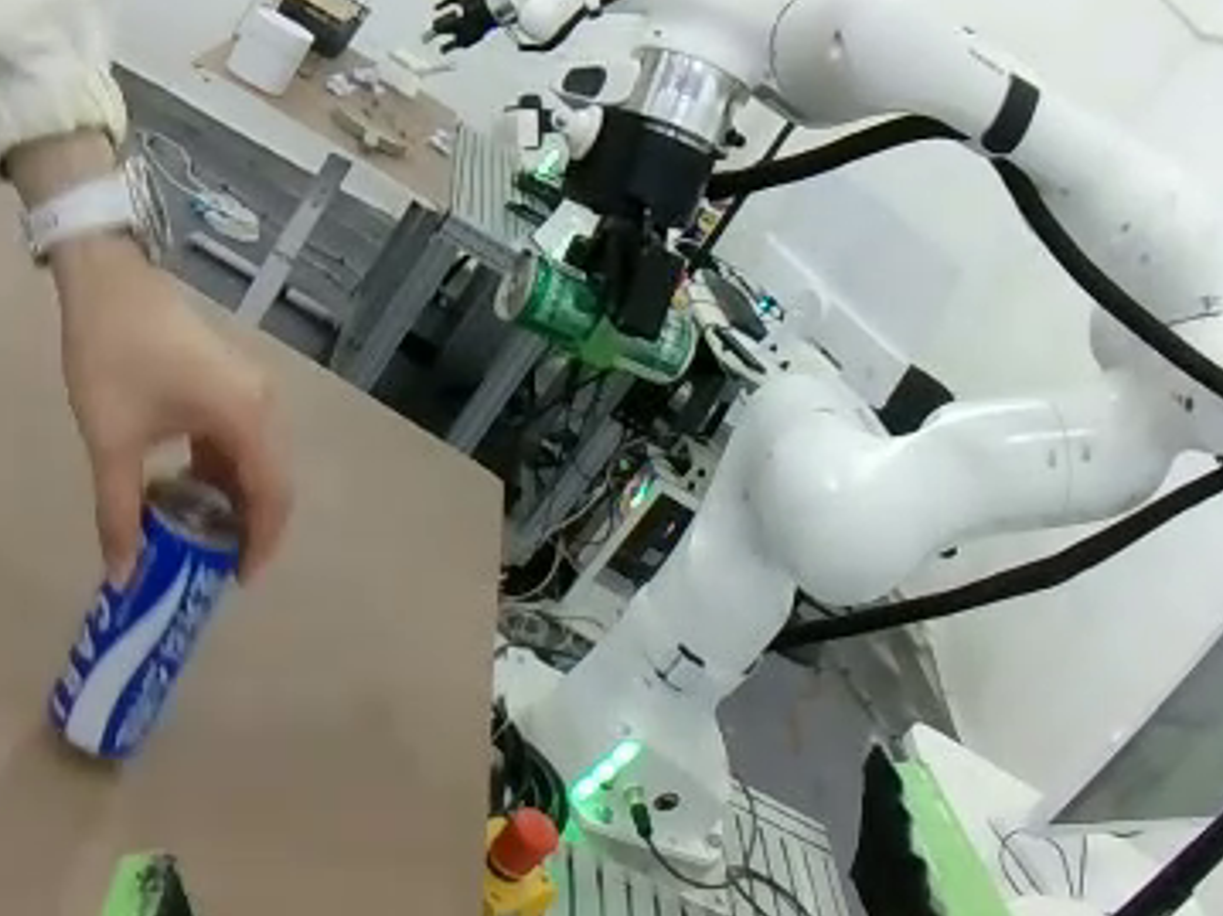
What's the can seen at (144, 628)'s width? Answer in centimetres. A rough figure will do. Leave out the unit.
5
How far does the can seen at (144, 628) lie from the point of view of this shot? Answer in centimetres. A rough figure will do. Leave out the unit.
53
